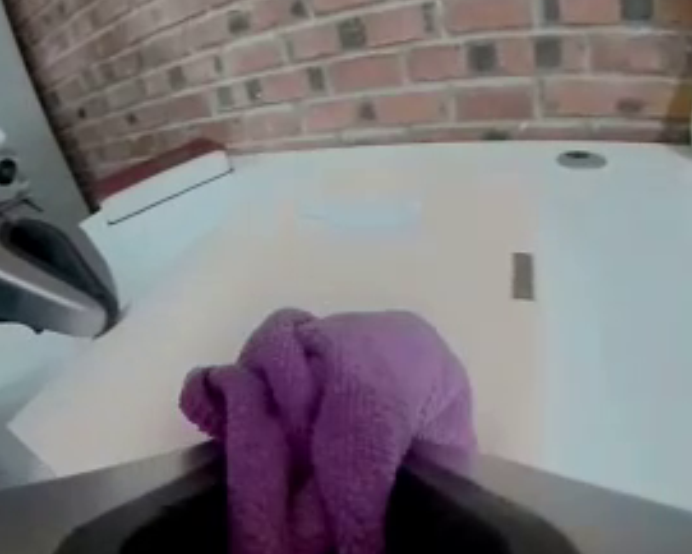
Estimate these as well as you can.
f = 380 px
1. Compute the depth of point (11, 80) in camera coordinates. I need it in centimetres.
66.2
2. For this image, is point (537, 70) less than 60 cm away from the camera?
Yes
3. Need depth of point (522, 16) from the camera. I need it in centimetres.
40.6
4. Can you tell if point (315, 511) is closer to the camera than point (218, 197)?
Yes
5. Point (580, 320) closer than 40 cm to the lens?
Yes
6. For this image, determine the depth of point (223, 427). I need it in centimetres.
9.6
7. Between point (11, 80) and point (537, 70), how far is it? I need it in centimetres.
110.0
